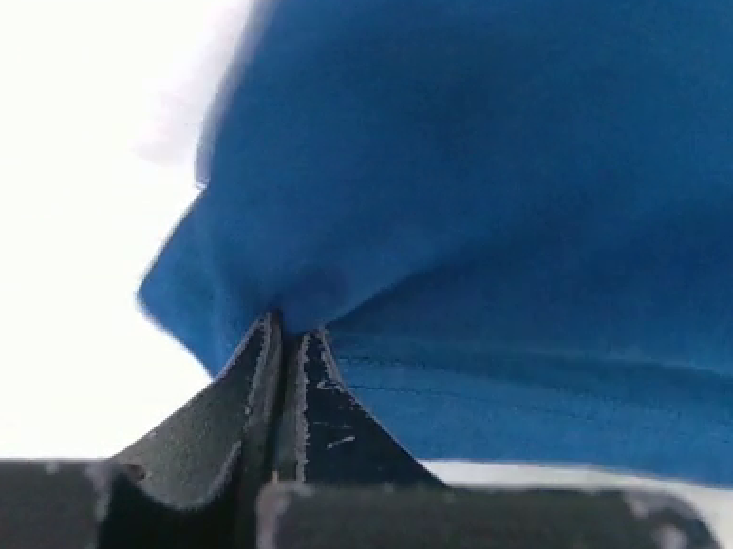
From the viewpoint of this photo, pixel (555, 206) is 15 centimeters away.
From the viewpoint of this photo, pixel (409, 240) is 15 centimeters away.
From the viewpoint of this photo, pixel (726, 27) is 13 centimeters away.
